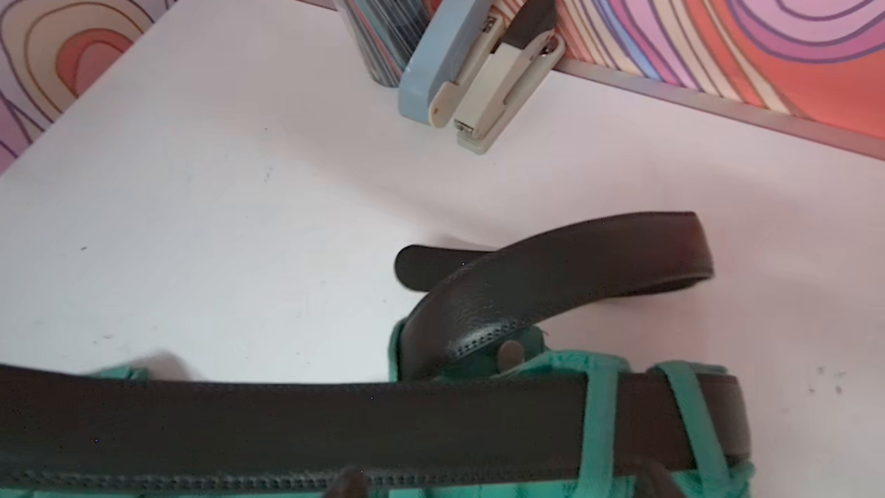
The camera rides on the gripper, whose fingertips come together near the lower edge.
Tell me the sideways distance I'd have to cover to line up with the belt near (292, 428). Use cm. Left 7.6 centimeters.
What advance is still needed to bring the fingertips level with the belt near (292, 428)? Use cm. Approximately 5.4 centimeters.
